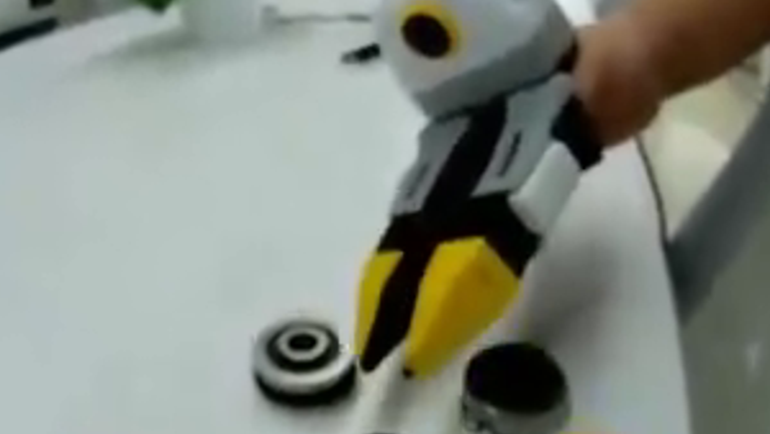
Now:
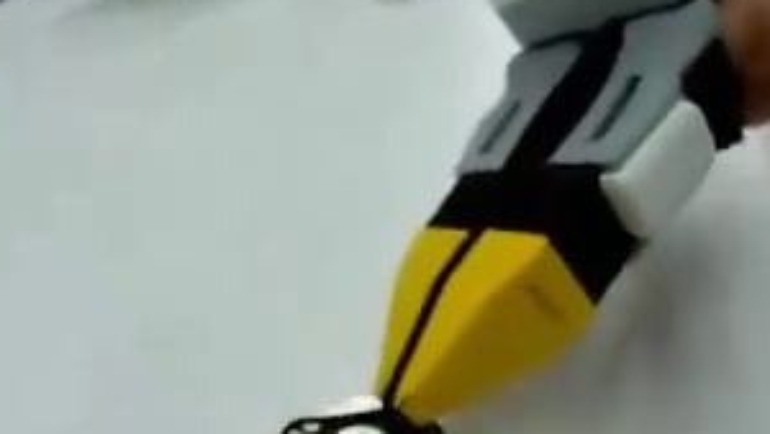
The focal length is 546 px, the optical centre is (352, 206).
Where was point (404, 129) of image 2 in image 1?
[352, 168]
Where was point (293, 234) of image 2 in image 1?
[270, 234]
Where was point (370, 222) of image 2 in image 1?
[323, 227]
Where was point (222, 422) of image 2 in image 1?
[221, 338]
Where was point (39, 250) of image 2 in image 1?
[82, 243]
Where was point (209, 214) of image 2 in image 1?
[209, 222]
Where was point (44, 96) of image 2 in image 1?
[66, 136]
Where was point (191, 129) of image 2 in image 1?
[192, 166]
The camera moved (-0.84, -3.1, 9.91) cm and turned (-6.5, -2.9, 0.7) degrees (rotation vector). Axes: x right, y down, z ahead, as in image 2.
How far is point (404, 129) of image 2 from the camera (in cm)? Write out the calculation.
In image 1: (352, 168)
Lens distortion: small
With the camera's turn undone = (352, 168) rotated by (6.5, 2.9, -0.7) degrees = (379, 105)
Parallax in x = 379 - 404 = -25 px
Pixels from centre = 379 - 352 = 27 px
Depth = (focal length × move right - pixels from centre × move ahead) / parallax = (546 × (-0.84) - 27 × 9.91) / (-25) = (-458.64 - 267.57) / (-25) = -726.21 / (-25) = 29.0 cm
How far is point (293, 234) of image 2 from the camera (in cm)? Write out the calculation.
In image 1: (270, 234)
Lens distortion: small
With the camera's turn undone = (270, 234) rotated by (6.5, 2.9, -0.7) degrees = (298, 173)
Parallax in y = 173 - 234 = -61 px
Pixels from centre = 173 - 206 = -33 px
Depth = (focal length × move down - pixels from centre × move ahead) / parallax = (546 × (-3.1) - (-33) × 9.91) / (-61) = (-1692.6 - (-327.03)) / (-61) = -1365.57 / (-61) = 22.4 cm
